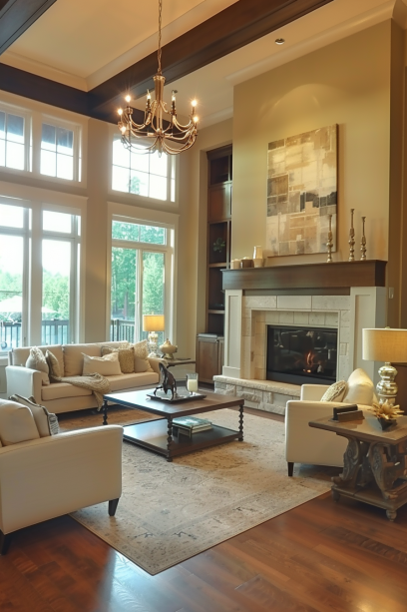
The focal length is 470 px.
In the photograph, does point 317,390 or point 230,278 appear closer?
point 317,390

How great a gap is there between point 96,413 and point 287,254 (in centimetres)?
320

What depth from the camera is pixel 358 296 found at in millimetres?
5336

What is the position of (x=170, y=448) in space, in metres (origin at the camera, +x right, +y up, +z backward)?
(-0.30, -1.26, -4.16)

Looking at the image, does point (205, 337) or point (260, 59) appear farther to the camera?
point (205, 337)

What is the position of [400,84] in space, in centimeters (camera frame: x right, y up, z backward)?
(226, 254, -539)

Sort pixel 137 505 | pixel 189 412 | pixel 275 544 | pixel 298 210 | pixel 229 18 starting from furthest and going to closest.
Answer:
pixel 298 210
pixel 229 18
pixel 189 412
pixel 137 505
pixel 275 544

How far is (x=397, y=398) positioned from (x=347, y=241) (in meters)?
1.91

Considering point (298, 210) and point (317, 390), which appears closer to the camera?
point (317, 390)

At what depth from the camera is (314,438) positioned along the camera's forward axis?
3785mm

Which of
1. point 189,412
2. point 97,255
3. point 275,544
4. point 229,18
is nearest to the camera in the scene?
point 275,544

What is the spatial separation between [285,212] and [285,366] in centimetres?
210

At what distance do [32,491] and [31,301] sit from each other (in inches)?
173

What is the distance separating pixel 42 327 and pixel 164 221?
9.29 ft

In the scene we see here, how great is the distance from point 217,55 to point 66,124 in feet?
9.05

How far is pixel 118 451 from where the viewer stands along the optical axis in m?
3.03

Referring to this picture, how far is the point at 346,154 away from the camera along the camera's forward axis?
18.4ft

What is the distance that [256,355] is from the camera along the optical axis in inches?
265

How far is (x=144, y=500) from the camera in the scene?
3.35 metres

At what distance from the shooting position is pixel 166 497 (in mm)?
3408

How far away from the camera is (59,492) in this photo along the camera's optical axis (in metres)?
2.77

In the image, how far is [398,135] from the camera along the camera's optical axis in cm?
540

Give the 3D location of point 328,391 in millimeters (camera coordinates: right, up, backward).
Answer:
(1066, -730, -4004)
